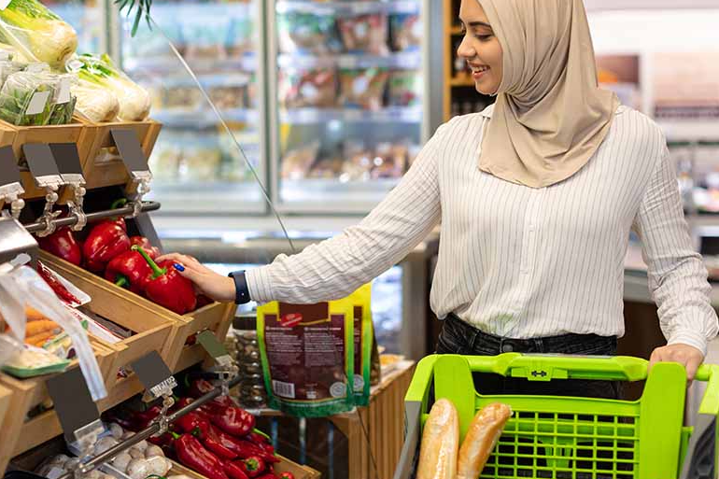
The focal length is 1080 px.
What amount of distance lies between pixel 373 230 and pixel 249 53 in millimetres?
3778

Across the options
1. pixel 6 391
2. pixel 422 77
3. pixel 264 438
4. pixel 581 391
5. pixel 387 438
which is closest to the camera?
pixel 6 391

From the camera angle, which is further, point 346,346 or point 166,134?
point 166,134

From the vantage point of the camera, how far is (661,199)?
2.21m

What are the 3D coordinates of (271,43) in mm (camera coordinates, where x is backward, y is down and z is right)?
(-5746, -1036, -466)

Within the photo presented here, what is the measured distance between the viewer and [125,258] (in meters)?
2.33

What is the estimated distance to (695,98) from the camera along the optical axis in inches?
288

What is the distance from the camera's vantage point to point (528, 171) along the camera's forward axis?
7.22 feet

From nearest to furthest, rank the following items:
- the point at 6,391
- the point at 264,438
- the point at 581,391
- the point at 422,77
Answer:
the point at 6,391
the point at 581,391
the point at 264,438
the point at 422,77

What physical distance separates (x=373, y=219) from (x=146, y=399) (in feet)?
2.01

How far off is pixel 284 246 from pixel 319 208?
87 cm

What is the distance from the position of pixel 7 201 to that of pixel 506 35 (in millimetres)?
990

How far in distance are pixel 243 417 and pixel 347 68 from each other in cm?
368

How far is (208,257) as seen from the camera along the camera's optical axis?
295cm

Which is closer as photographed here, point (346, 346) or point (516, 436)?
point (516, 436)

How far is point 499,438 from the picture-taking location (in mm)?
1812

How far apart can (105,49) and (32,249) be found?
3.27 meters

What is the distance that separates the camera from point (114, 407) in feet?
8.14

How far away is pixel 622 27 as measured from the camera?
24.1 feet

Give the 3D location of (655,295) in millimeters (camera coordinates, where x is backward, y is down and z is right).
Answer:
(-2247, 117, 616)

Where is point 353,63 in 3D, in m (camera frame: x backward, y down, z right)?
(-5.87, -0.95, -0.03)

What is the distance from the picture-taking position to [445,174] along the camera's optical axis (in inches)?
90.6
